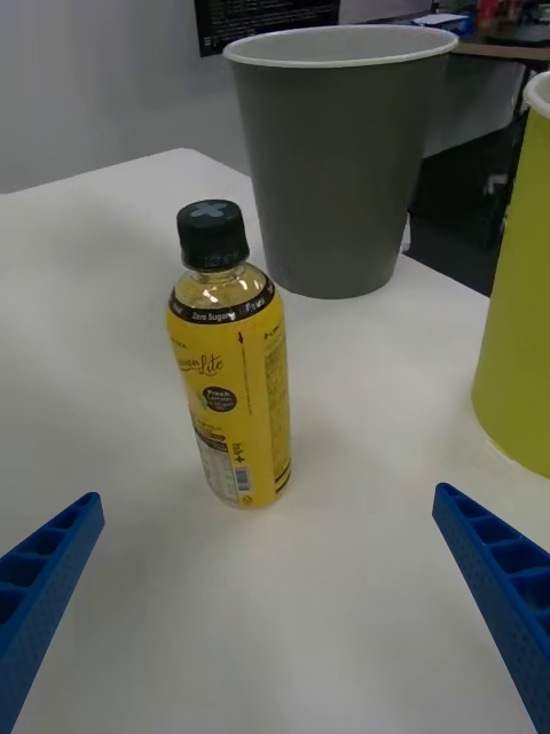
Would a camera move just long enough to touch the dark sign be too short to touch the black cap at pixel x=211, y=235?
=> no
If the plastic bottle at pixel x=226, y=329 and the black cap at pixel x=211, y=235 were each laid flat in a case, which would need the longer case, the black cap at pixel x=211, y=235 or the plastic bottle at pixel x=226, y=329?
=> the plastic bottle
